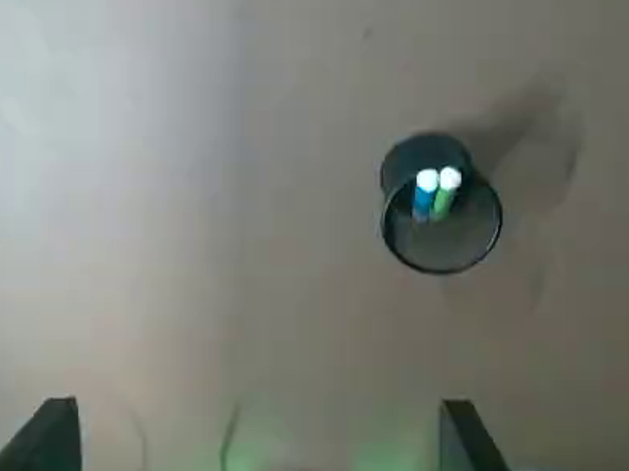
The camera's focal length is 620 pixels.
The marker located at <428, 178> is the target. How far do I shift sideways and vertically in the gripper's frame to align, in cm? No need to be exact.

right by 10 / up by 3

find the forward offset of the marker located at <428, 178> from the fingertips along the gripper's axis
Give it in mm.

307

